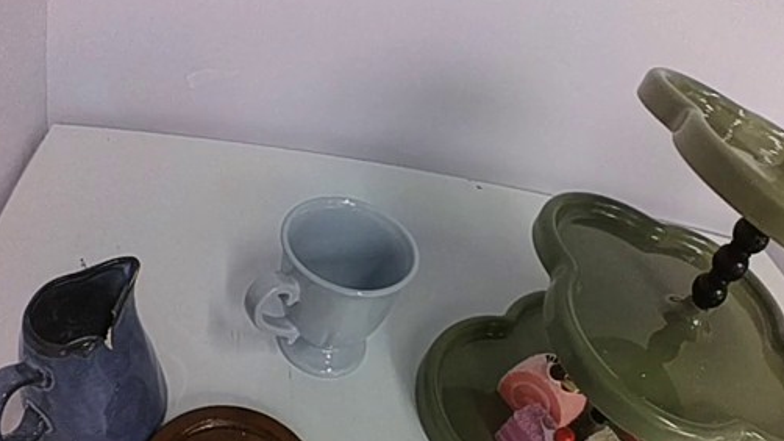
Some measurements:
Question: With a depth crop keeping only points closer than some threshold, which of the pale mug at <350, 258> or the dark blue mug at <86, 376> could be kept while the other is removed?
1: the pale mug 2: the dark blue mug
Answer: 2

Question: If the only one of the dark blue mug at <86, 376> and the pink roll cake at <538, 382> left unmoved is the one nearest the lens, is the pink roll cake left unmoved?
1: no 2: yes
Answer: 1

Question: Imagine arms parked at each side of the frame. Which arm, left or right, would need to stretch more to reach the pink roll cake?
1: left 2: right
Answer: 1

Question: Relative to the pink roll cake, is the camera's pointing error a rightward one?
1: yes 2: no
Answer: 2

Question: If I want a cropped picture showing the pale mug at <350, 258> without the dark blue mug at <86, 376>, should I cut from the right or left side?
1: left 2: right
Answer: 1

